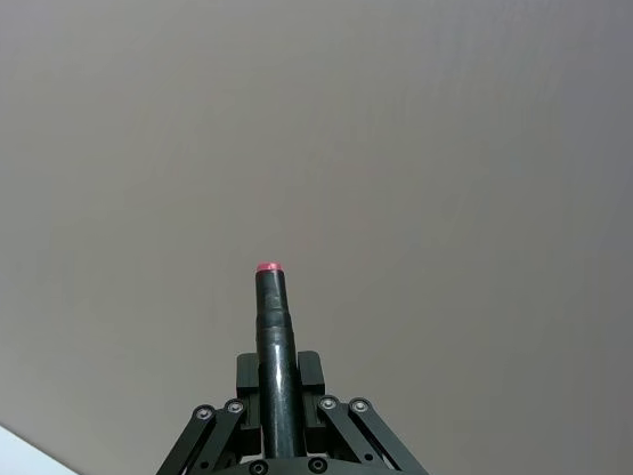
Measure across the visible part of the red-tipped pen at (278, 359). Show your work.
Physical span ≈ 1.3 cm
Opposite edges: (258, 361), (297, 359)
Apparent span = sqrt((297 - 258)^2 + (361 - 359)^2) = 39 px
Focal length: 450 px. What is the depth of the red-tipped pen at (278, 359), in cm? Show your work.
Depth = focal length * physical span / apparent span = 450 * 1.3 / 39 = 15.0 cm
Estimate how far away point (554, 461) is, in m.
0.233
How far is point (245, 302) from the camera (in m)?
0.309
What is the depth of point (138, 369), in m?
0.356
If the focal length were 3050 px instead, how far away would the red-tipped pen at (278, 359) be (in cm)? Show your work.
Depth = focal length * physical span / apparent span = 3050 * 1.3 / 39 = 101.7 cm
